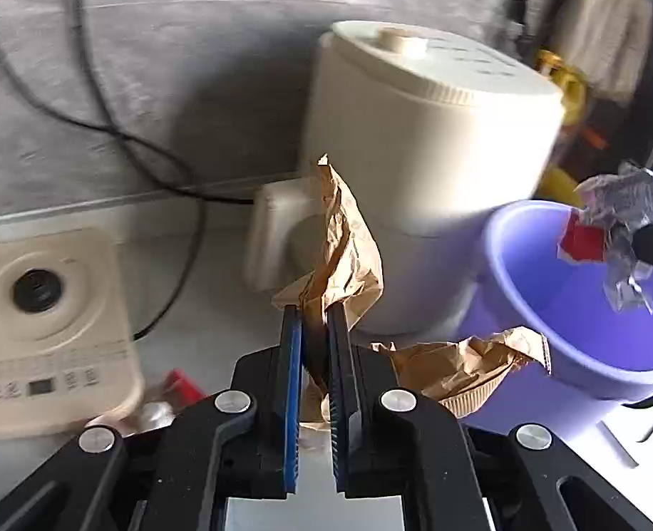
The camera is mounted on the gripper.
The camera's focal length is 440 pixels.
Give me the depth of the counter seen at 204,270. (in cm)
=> 45.6 cm.
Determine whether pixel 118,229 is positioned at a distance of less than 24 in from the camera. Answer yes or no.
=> Yes.
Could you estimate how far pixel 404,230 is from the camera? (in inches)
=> 13.1 in.
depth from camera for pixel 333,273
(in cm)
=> 12.9 cm.
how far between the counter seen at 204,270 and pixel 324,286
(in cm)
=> 35.4 cm.
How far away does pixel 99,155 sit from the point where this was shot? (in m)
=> 0.394 m.
